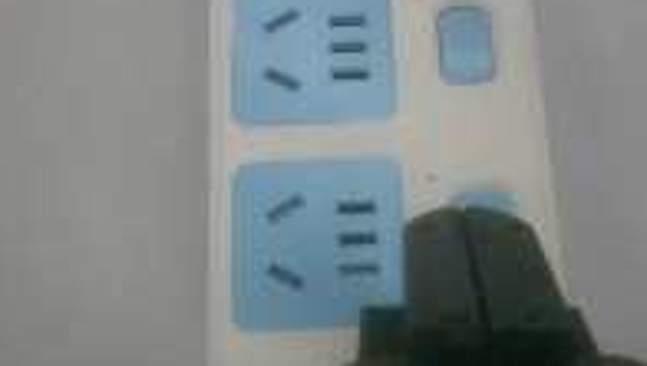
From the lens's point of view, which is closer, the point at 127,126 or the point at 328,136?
the point at 328,136

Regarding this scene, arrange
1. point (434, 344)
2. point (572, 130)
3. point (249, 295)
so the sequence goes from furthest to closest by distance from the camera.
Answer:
point (572, 130)
point (249, 295)
point (434, 344)

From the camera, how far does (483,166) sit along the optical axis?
0.479ft

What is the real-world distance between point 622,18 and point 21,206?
6.31 inches

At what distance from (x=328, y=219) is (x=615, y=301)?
7.5 centimetres

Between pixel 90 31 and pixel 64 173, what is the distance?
0.126 ft

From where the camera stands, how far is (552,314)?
0.079 metres

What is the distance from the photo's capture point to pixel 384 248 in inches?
5.59

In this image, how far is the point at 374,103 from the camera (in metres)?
0.151

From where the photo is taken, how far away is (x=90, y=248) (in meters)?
0.177

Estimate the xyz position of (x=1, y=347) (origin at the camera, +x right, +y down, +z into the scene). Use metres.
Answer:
(-0.073, 0.038, 0.171)

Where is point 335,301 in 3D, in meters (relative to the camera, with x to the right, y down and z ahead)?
(0.003, 0.023, 0.139)

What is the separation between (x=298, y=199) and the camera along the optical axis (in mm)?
148

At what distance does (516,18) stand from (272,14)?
0.053 metres

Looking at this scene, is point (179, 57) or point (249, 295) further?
point (179, 57)

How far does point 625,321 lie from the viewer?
16.4 centimetres

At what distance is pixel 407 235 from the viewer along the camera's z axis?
0.106 m

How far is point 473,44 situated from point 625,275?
0.067 m

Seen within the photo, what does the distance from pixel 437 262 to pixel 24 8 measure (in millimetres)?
149

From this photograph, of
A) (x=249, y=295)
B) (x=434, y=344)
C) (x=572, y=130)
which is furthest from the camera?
(x=572, y=130)

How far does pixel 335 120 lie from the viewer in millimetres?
151

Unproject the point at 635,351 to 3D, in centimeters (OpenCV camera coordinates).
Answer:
(7.4, 4.0, 16.1)

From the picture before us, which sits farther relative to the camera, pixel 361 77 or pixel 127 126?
pixel 127 126
